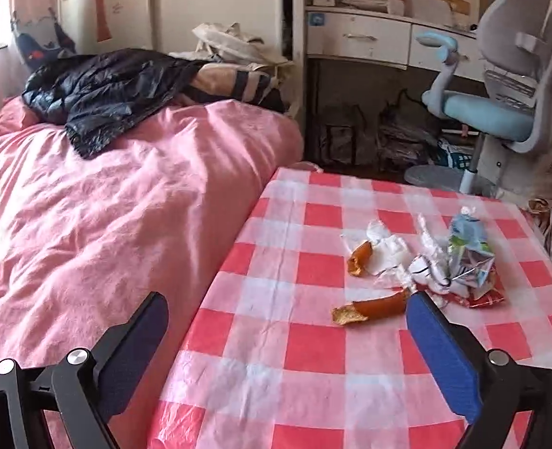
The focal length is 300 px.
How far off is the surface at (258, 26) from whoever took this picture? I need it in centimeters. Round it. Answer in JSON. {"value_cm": 96}
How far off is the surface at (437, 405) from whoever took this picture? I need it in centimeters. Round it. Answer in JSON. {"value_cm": 20}
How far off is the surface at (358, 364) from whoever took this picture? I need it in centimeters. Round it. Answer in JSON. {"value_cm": 25}
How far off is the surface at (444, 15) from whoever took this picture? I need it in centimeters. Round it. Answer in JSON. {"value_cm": 109}
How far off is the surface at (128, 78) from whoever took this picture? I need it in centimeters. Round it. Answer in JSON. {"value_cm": 67}
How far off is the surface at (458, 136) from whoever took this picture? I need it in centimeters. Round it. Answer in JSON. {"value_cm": 133}
